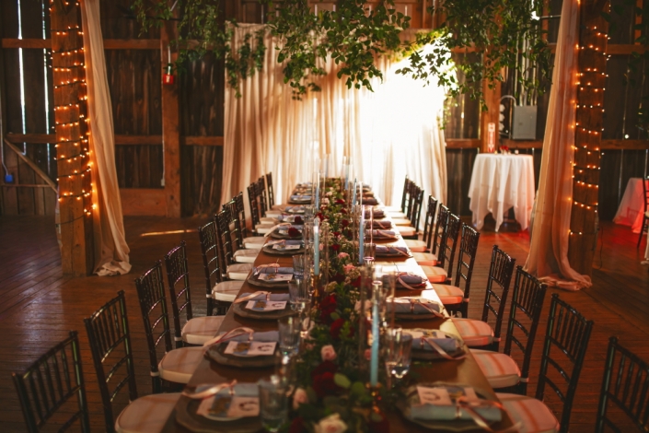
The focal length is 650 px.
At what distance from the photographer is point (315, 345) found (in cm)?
200

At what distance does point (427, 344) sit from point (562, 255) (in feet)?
12.6

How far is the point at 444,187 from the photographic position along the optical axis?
8602mm

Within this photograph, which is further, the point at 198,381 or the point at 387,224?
the point at 387,224

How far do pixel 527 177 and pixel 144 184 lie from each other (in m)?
5.09

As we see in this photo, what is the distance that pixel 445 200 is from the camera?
336 inches

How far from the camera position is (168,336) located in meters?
3.07

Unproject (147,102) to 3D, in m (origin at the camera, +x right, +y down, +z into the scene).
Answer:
(-2.41, -1.55, 8.91)

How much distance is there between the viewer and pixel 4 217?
29.3 ft

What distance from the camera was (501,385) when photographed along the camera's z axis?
104 inches

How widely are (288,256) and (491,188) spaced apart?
485 cm

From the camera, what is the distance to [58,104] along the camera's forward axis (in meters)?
5.64

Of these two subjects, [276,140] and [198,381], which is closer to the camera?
[198,381]

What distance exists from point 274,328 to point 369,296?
51 cm

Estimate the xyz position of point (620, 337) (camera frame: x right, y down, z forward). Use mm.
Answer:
(1988, 814, 4398)

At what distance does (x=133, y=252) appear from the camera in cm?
680

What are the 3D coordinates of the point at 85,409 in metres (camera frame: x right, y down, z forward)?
(-0.75, 0.61, 2.05)

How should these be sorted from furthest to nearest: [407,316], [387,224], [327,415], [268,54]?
[268,54] → [387,224] → [407,316] → [327,415]

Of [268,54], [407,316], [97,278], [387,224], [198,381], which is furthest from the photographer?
[268,54]

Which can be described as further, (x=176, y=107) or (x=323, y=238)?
(x=176, y=107)

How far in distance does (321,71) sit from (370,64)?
1899mm

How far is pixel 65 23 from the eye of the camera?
5.57 metres

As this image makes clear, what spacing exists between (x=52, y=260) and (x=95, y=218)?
89cm
